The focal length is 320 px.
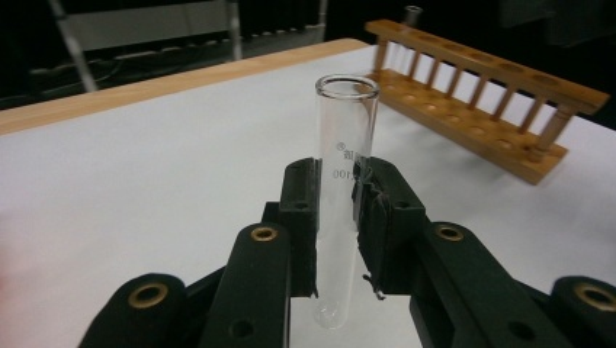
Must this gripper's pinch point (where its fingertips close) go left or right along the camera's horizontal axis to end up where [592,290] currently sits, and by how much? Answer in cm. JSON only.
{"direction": "right", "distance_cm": 4.1}

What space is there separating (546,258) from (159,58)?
2128 millimetres

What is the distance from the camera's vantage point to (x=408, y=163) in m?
0.310

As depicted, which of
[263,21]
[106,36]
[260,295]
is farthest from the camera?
[263,21]

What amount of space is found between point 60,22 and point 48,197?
142.6 cm

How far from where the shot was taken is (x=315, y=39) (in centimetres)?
237.4

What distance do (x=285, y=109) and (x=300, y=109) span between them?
0.68 inches

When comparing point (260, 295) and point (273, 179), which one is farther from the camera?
point (273, 179)

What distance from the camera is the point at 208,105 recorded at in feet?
1.211

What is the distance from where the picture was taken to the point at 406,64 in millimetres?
509

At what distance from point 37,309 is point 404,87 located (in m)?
0.409

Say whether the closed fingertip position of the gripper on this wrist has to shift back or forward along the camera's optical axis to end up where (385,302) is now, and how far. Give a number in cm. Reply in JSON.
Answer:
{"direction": "forward", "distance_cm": 8.7}

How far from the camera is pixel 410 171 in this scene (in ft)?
0.989

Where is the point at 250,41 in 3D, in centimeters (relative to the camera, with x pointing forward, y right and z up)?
(225.1, -40.4, 95.5)

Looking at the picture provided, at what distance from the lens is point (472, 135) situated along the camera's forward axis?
329mm

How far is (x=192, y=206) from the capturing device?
0.249 meters

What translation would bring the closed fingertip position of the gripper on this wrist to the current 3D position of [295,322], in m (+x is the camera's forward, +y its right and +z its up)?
(0.074, -0.017, -0.082)

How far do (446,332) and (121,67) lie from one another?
6.992 ft

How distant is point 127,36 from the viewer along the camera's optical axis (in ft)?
4.795

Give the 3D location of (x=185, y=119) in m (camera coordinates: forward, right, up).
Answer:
(0.343, -0.133, 0.060)

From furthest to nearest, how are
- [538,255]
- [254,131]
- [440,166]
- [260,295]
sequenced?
[254,131] > [440,166] > [538,255] > [260,295]

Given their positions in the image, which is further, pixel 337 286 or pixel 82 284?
pixel 82 284

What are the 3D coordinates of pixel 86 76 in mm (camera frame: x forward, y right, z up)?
(1402, -990, 441)

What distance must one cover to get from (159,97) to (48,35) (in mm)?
1731

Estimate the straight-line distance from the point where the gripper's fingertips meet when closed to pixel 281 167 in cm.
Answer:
18.4

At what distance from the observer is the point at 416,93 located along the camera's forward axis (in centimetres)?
39.4

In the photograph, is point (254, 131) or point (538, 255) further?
point (254, 131)
